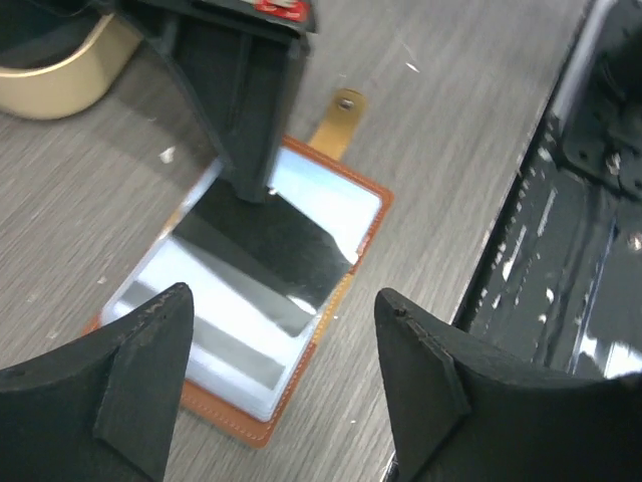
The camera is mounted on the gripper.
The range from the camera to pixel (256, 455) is 7.9 inches.
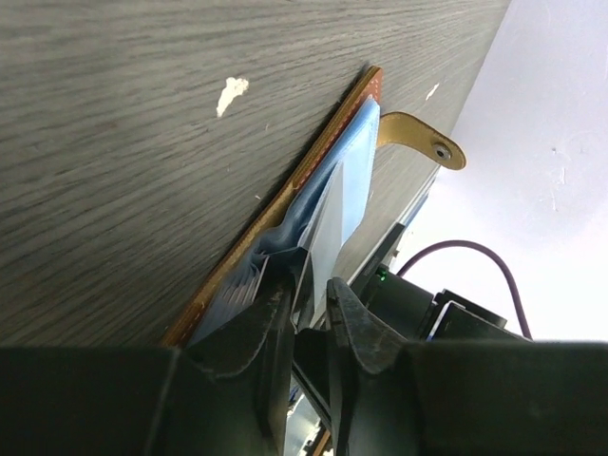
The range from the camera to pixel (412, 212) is 22.1 inches.
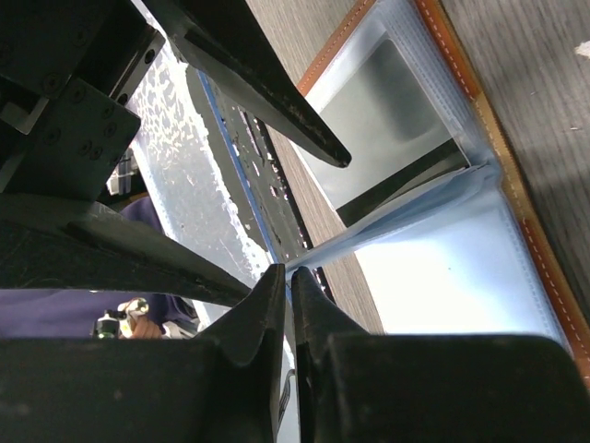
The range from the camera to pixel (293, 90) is 5.0 inches.
